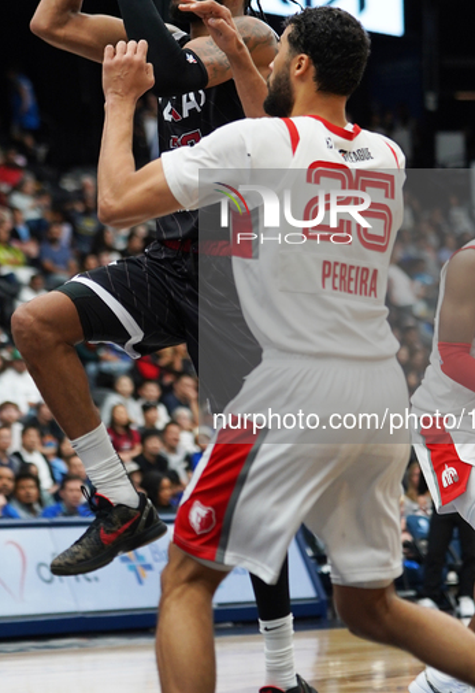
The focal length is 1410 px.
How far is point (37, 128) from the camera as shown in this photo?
71.4ft

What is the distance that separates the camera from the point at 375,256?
3.92 metres

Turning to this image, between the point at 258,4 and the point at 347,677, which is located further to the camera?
the point at 347,677

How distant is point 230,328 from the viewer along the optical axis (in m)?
4.77

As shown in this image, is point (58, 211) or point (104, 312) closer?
point (104, 312)

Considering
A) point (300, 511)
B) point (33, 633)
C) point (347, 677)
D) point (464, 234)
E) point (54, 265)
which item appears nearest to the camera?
point (300, 511)

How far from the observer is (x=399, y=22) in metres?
26.3

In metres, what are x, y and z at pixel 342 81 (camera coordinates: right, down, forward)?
(0.30, -0.75, 4.00)

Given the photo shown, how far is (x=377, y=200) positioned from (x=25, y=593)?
7.97m

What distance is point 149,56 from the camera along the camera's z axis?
441 centimetres

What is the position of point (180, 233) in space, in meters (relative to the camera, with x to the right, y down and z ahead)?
(-0.20, -0.39, 4.82)

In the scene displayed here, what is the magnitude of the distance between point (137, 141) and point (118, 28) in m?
12.5

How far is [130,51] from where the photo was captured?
4.05 m

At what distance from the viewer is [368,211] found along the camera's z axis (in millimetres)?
3912

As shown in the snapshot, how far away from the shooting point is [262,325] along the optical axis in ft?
12.6

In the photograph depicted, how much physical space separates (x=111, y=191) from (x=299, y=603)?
900 centimetres

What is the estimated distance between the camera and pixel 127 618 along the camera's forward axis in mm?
11740

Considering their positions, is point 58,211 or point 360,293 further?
point 58,211

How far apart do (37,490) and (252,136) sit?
8.50 meters

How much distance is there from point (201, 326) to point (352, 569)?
4.07 ft

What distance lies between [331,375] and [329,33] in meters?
0.98

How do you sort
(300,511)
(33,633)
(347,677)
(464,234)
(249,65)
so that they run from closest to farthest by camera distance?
(300,511)
(249,65)
(347,677)
(33,633)
(464,234)

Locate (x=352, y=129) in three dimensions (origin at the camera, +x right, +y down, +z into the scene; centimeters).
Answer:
(32, -61, 398)
